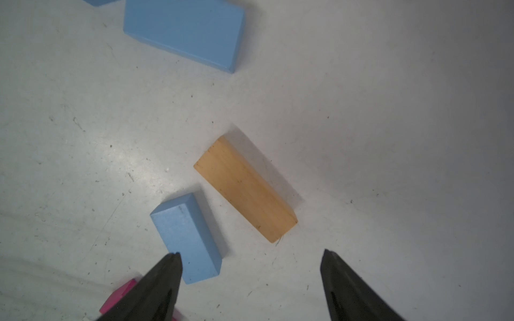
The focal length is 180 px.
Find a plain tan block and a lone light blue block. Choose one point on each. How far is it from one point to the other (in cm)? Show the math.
Plain tan block: at (244, 188), depth: about 11.5 cm
Lone light blue block: at (189, 239), depth: about 12.6 cm
Gap across the image: about 5.2 cm
Depth gap = 12.6 - 11.5 = 1.1 cm
Distance = sqrt(gap across the image^2 + depth gap^2) = sqrt(5.2^2 + 1.1^2) = 5.3 cm
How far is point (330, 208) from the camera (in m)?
0.135
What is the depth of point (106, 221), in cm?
14.1
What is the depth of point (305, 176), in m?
0.129
